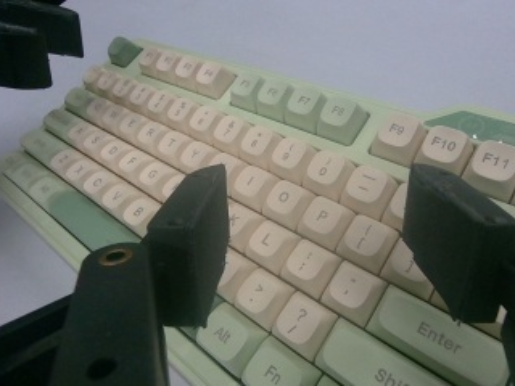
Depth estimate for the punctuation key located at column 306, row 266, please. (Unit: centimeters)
12.9 centimeters
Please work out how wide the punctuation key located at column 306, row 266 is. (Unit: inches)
0.7 inches
